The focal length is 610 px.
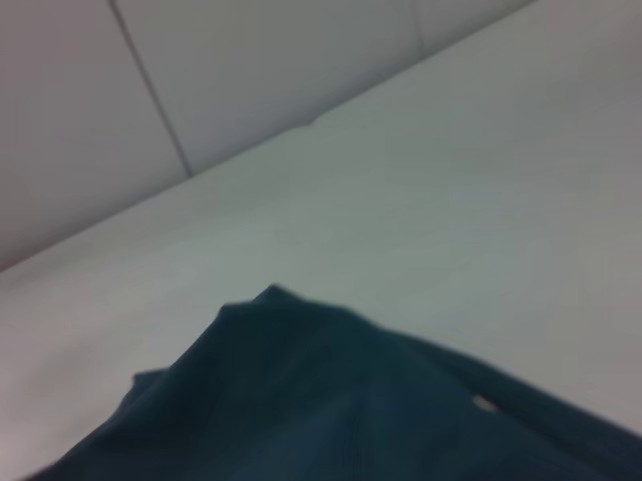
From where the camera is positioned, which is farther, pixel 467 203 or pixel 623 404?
pixel 467 203

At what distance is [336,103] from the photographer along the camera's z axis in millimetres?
812

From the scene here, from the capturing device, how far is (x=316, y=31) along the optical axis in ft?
2.501

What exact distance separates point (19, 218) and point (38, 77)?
14.8cm

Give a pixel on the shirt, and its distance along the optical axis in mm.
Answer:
[331,402], 317 mm

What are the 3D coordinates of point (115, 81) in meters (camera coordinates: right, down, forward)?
(-0.223, -0.172, 0.649)

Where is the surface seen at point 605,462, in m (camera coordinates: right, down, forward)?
(0.115, 0.091, 0.253)

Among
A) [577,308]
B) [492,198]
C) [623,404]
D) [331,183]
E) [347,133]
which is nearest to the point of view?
[623,404]

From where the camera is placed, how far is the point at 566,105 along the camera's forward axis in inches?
22.99

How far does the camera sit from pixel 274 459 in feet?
0.979

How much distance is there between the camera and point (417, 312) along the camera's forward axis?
1.246 ft

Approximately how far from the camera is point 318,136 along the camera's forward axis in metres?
0.708

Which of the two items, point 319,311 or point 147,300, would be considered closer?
point 319,311

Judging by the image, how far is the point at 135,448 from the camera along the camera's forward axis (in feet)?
1.103

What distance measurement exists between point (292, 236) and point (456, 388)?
0.246m

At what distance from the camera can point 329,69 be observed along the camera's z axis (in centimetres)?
78.9

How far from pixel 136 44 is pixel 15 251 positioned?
25.4cm

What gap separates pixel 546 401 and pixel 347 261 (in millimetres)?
200
